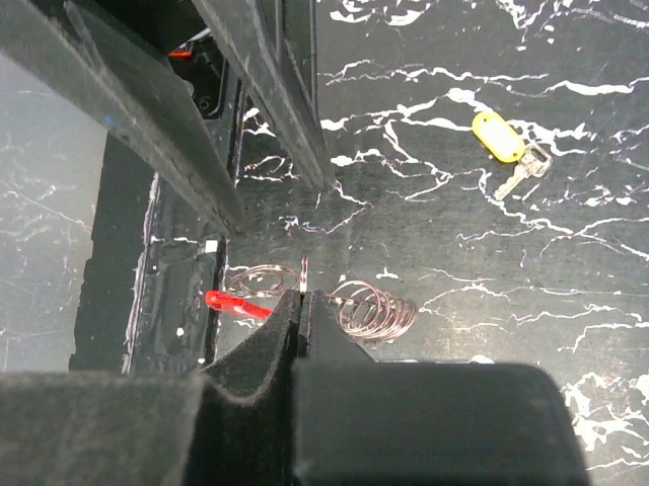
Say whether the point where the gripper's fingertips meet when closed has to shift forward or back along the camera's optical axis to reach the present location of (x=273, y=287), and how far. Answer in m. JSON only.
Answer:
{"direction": "forward", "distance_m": 0.204}

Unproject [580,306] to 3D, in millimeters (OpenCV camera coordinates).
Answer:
(185, 46, 314)

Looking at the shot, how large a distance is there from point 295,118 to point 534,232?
27.2 centimetres

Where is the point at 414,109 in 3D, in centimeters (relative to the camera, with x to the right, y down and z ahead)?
(7.4, -11.0, 36.4)

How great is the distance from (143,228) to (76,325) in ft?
0.327

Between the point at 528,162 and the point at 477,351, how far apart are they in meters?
0.150

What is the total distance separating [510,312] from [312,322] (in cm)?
25.7

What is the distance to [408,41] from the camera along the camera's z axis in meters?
0.377

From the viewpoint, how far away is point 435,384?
3.3 centimetres

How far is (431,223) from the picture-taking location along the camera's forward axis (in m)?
0.343

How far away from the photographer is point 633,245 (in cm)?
31.7

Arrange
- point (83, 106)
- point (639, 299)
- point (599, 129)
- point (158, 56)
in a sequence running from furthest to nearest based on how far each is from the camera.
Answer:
point (599, 129), point (639, 299), point (158, 56), point (83, 106)

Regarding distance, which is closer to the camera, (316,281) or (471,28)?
(316,281)

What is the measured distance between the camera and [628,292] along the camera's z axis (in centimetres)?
31.1

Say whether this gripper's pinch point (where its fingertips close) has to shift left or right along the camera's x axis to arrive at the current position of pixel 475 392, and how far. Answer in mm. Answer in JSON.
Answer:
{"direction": "right", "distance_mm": 18}

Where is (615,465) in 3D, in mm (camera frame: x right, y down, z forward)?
(196, 150, 291)

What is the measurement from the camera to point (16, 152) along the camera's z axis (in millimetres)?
419

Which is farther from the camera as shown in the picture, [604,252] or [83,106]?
[604,252]

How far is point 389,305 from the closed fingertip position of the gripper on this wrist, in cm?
19.6

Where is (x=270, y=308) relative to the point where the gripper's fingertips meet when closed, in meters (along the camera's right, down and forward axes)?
(-0.036, 0.033, 0.201)

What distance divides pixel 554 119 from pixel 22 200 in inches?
18.47

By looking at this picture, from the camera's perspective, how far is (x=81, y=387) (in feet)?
0.107

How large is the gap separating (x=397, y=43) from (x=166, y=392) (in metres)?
0.399

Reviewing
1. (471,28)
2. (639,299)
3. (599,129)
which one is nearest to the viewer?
(639,299)

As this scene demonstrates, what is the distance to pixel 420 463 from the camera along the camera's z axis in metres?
0.029

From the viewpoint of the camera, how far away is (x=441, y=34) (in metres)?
0.374

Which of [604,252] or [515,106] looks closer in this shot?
[604,252]
